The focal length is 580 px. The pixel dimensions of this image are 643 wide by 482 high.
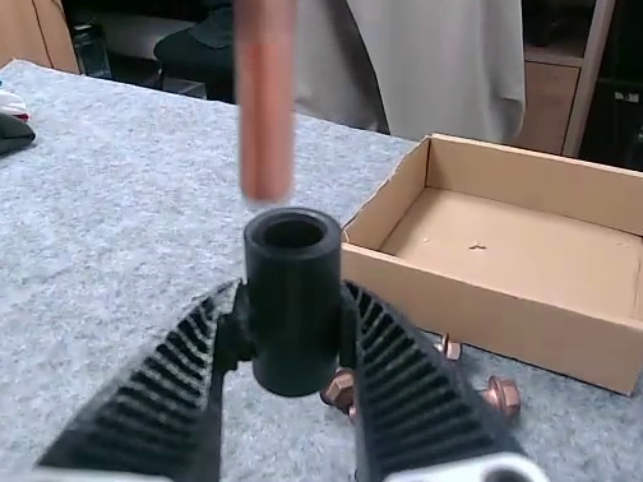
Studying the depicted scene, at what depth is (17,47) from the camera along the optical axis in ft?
5.18

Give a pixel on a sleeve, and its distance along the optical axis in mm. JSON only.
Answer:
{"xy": [291, 253], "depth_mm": 112}

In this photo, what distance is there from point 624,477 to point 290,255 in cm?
19.7

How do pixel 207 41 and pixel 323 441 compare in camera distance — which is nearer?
pixel 323 441

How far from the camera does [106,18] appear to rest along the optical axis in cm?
224.5

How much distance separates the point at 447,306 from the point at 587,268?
11.0cm

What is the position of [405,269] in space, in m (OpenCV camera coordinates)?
(0.042, 0.014, 0.287)

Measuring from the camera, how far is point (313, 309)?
0.387ft

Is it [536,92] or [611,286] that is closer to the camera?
[611,286]

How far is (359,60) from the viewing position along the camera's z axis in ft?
2.86

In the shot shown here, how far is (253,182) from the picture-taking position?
9.6 cm

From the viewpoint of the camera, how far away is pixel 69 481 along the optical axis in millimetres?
78

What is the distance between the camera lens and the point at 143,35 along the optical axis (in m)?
2.24

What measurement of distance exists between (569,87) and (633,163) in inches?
23.07

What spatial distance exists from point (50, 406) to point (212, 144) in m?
0.27

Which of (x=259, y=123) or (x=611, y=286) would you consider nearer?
(x=259, y=123)

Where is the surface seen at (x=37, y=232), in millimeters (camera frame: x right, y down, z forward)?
(-191, -6, 394)

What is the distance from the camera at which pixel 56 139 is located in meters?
0.52
